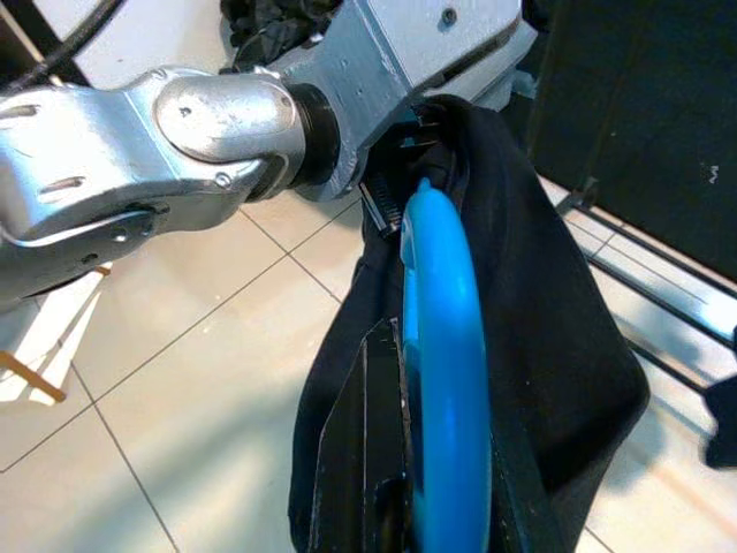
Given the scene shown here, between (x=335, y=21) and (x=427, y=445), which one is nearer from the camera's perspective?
(x=427, y=445)

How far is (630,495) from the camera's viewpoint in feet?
2.641

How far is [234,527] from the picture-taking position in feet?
2.788

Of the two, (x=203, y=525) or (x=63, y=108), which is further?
(x=203, y=525)

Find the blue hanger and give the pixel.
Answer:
(443, 379)

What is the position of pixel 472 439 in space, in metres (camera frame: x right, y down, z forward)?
(0.014, 0.022, 0.061)

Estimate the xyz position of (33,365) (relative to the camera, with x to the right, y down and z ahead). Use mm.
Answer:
(-765, 216, 1058)

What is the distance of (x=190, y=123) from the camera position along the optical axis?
166 mm

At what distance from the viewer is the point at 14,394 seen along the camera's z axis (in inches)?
40.59

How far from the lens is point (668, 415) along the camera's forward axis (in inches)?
33.74

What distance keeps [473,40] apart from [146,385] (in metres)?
1.056

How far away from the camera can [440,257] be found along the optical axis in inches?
2.92

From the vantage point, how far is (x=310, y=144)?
19.2 cm

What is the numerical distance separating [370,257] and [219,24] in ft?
3.317

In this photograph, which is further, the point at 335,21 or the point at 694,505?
the point at 694,505

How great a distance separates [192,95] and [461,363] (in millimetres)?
151

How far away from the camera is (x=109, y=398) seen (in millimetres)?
1005
